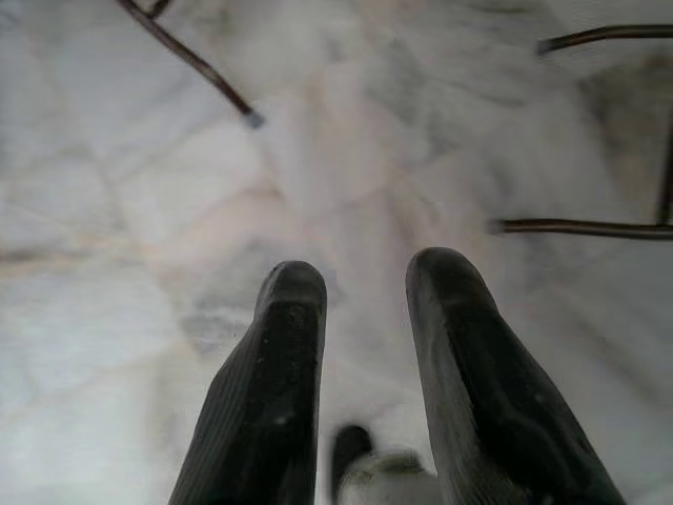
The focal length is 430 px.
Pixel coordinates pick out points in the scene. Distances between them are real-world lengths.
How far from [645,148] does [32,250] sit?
3.773ft

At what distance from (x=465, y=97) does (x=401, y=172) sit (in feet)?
0.687

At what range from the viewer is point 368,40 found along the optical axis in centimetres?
85.4

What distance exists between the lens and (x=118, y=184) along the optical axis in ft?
2.515

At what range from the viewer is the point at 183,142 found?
0.787 meters

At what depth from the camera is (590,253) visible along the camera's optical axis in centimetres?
79.6

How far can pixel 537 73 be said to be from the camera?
85.1cm

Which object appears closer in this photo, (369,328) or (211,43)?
(369,328)

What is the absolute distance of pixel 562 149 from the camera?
822 mm

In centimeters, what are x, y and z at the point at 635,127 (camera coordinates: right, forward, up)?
(58.0, 83.4, 25.0)

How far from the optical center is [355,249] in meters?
0.718

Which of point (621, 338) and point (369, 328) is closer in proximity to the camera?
point (369, 328)

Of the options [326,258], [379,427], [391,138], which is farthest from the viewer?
[391,138]

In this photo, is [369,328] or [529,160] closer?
[369,328]

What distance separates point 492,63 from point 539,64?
0.318 feet

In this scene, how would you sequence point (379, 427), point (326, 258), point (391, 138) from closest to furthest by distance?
point (379, 427)
point (326, 258)
point (391, 138)

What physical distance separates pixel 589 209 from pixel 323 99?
549 millimetres

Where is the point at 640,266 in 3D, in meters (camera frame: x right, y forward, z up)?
(0.565, 0.799, -0.023)

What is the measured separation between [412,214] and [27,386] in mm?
673

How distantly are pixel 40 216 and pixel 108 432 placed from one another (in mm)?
404

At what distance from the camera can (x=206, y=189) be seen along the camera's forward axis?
75.5 centimetres

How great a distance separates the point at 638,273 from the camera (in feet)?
2.619

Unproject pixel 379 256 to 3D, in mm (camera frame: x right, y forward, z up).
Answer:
(64, 719, -3)
